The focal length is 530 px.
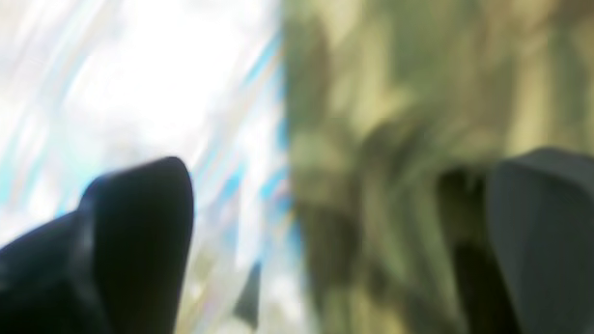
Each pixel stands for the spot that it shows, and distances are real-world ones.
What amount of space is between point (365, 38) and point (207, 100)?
0.228 feet

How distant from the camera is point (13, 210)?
234 mm

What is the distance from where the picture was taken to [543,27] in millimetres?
204

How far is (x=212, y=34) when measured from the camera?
0.759 feet

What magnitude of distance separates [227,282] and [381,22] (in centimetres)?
12.1

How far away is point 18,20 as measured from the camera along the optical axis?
25.1cm

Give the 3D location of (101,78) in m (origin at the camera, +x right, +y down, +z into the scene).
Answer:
(-0.080, -0.036, 0.238)

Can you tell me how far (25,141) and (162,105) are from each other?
6.1cm

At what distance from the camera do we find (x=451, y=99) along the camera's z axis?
20.6cm

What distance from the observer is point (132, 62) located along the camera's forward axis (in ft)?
0.776

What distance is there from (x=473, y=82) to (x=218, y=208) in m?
0.113

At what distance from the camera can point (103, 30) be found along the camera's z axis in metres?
0.242

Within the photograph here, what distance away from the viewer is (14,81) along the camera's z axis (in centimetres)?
24.6

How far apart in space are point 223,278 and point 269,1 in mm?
115

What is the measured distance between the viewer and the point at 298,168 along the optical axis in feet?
0.696

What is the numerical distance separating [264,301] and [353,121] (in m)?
0.079

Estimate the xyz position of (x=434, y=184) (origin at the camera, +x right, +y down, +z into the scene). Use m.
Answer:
(0.054, 0.007, 0.200)

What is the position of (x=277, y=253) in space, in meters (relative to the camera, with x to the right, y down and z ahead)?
(-0.007, 0.034, 0.207)
